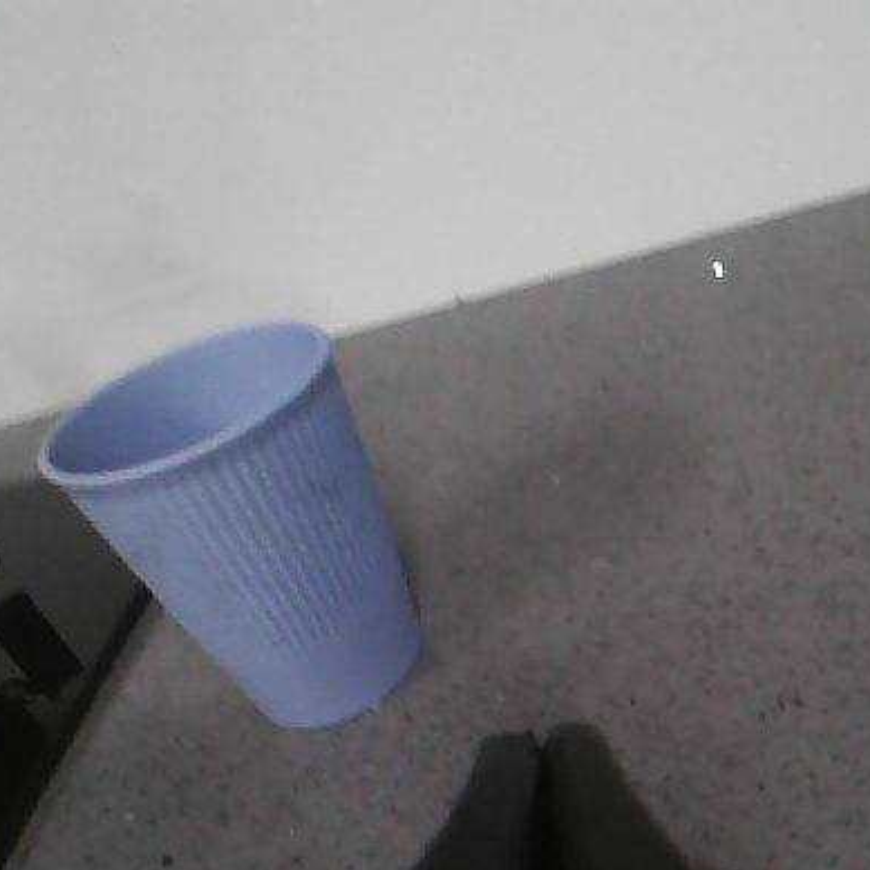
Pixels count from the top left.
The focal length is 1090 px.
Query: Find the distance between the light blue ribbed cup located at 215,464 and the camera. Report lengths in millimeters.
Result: About 265mm.
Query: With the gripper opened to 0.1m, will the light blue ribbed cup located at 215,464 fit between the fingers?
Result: Yes.
